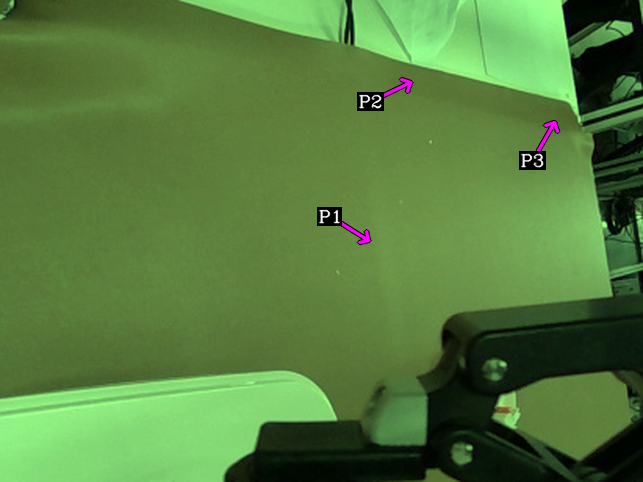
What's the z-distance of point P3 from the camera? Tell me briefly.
123.0cm, roughly.
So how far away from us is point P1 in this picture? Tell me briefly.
Depth: 77.3cm.
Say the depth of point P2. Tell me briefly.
89.7cm or so.
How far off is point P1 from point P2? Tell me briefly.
Looks like 26.9cm.
